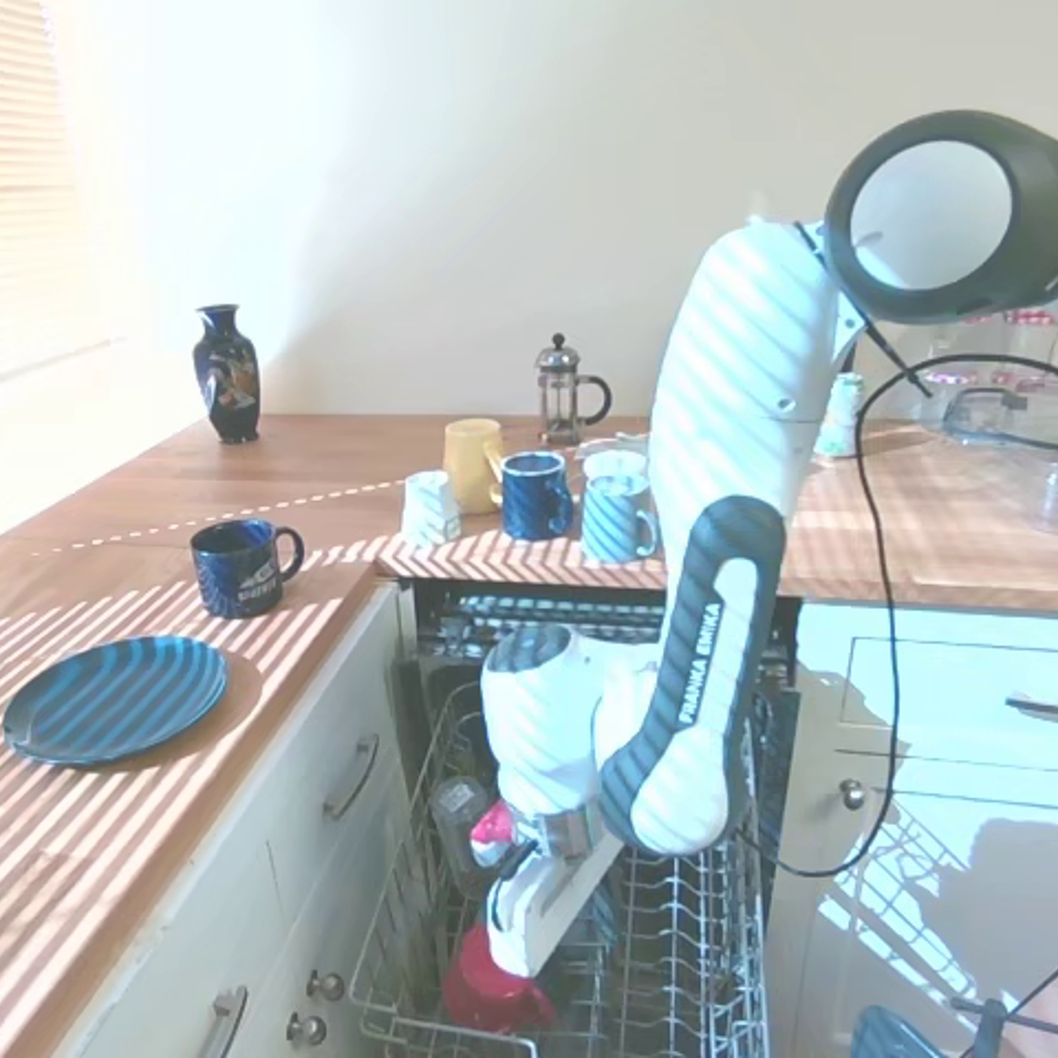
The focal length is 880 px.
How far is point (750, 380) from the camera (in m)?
0.52
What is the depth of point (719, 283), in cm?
52.6
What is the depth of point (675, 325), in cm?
56.0
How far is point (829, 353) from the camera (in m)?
0.53
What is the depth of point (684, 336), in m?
0.55
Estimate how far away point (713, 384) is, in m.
0.54
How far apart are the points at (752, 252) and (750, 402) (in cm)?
8.7
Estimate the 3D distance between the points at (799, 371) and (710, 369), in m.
0.05
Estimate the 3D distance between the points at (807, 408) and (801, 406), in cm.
0.6
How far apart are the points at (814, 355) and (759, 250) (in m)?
0.07
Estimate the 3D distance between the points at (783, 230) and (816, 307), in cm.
5.2
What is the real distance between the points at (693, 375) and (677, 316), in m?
0.04
